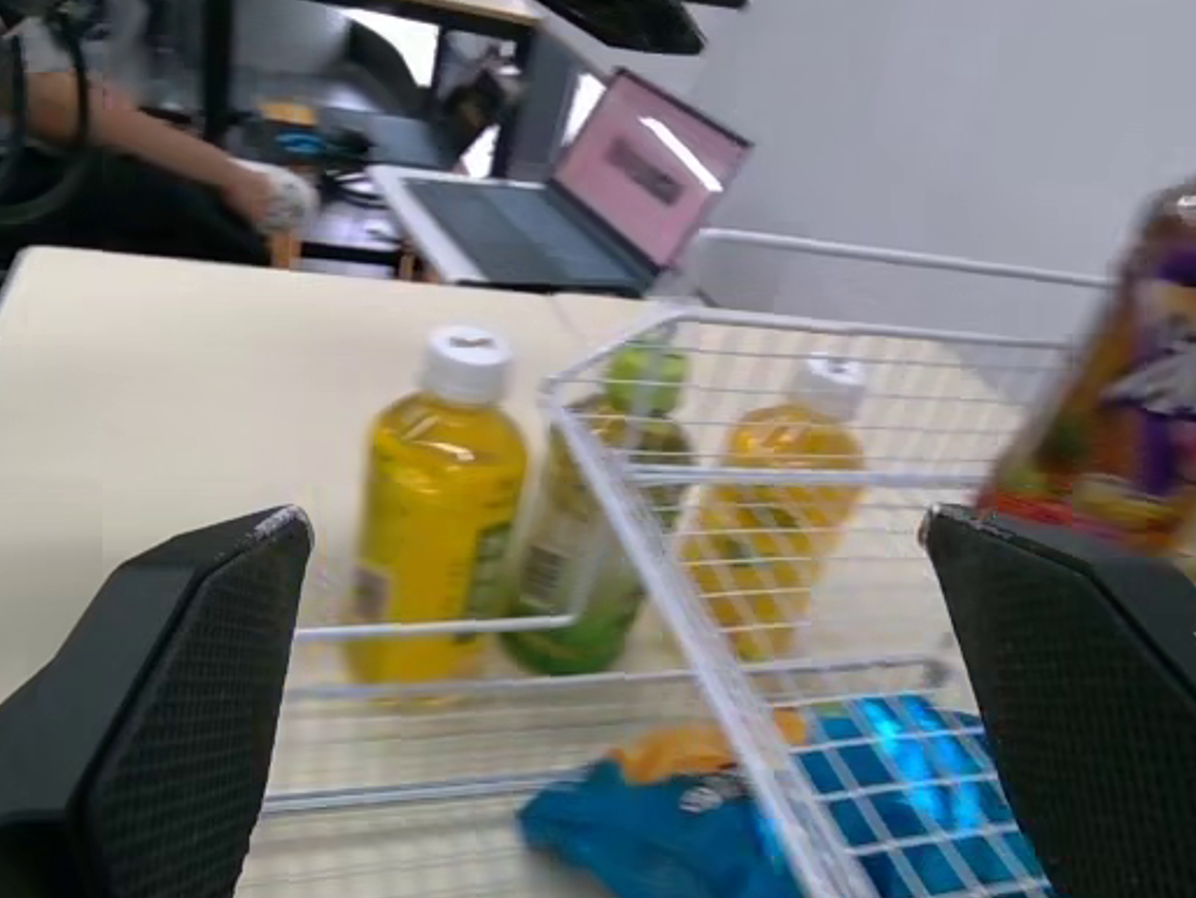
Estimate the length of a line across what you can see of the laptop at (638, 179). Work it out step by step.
True size ≈ 35.5 cm
Edge pixels: (476, 264), (728, 133)
Size in the image = √((728 − 476)² + (264 − 133)²) = 284 px
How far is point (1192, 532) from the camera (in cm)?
21.3
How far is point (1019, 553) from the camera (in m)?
0.086
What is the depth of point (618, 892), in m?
0.322
